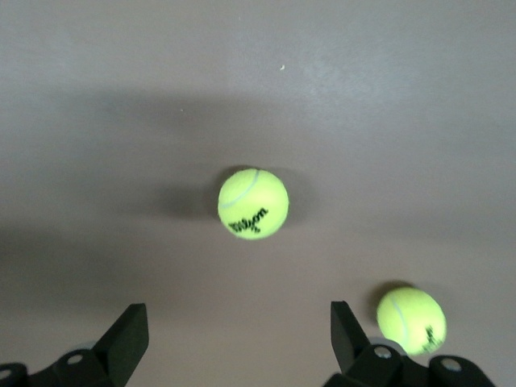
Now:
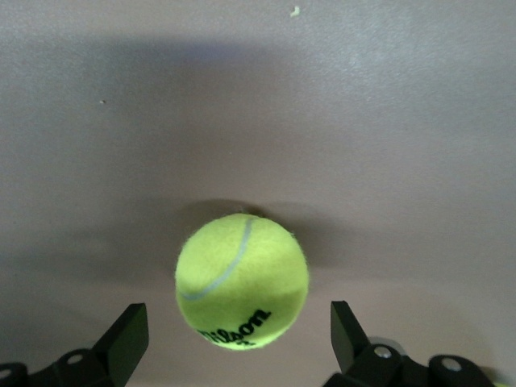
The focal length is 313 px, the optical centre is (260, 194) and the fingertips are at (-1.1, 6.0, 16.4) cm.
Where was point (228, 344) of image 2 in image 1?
[244, 232]
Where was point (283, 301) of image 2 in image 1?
[274, 207]
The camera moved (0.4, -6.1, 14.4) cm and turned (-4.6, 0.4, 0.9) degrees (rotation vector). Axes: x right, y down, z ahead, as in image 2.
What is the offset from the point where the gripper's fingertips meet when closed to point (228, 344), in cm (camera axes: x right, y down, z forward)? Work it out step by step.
Match in image 1: (244, 232)
Lens distortion: small
With the camera's turn undone = (244, 232) rotated by (4.6, -0.4, -0.9) degrees = (242, 207)
Disparity in y = 207 - 344 = -137 px
Pixels from centre = 207 - 194 = 13 px
Depth = (focal length · move down - pixels from centre · move ahead) / disparity = (313 · (-6.1) - 13 · 14.4) / (-137) = (-1909.3 - 187.2) / (-137) = -2096.5 / (-137) = 15.3 cm
Right of the camera = (x - centre x) · depth / focal length = (228 - 260) · 15.3 / 313 = -1.6 cm
Down from the camera = (y - centre y) · depth / focal length = (344 - 194) · 15.3 / 313 = 7.3 cm
From the fingertips = (right, down, depth) - fingertips = (-1.6, 7.3, 15.3) - (-1.1, 6.0, 16.4) = (-0.5, 1.3, -1.1) cm
Between the fingers? maybe
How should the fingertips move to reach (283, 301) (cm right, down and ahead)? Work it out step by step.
Match in image 1: (274, 207)
Lens distortion: small
With the camera's turn undone = (274, 207) rotated by (4.6, -0.4, -0.9) degrees = (272, 182)
Disparity in y = 182 - 301 = -119 px
Pixels from centre = 182 - 194 = -12 px
Depth = (focal length · move down - pixels from centre · move ahead) / disparity = (313 · (-6.1) - (-12) · 14.4) / (-119) = (-1909.3 - (-172.8)) / (-119) = -1736.5 / (-119) = 14.6 cm
Right of the camera = (x - centre x) · depth / focal length = (283 - 260) · 14.6 / 313 = 1.1 cm
Down from the camera = (y - centre y) · depth / focal length = (301 - 194) · 14.6 / 313 = 5.0 cm
From the fingertips = (right, down, depth) - fingertips = (1.1, 5.0, 14.6) - (-1.1, 6.0, 16.4) = (2.2, -1.0, -1.8) cm
Between the fingers? maybe
